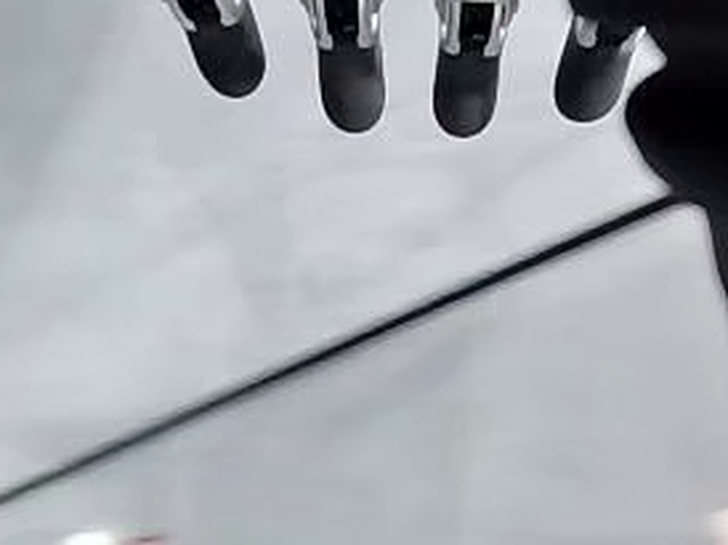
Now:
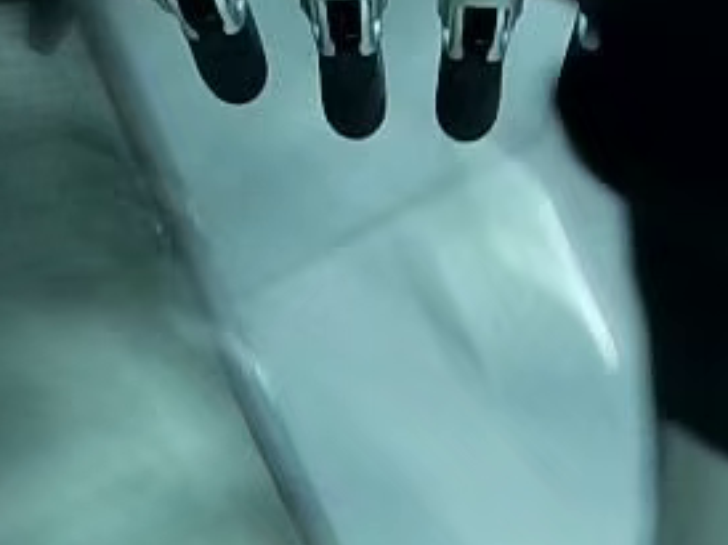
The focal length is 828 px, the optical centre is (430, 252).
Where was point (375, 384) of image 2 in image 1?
out of view
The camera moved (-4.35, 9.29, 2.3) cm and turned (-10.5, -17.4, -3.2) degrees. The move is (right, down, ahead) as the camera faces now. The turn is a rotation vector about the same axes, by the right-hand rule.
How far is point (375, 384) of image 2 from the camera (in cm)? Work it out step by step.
In image 1: out of view, so can't triangulate
Depth ≈ 55.9 cm
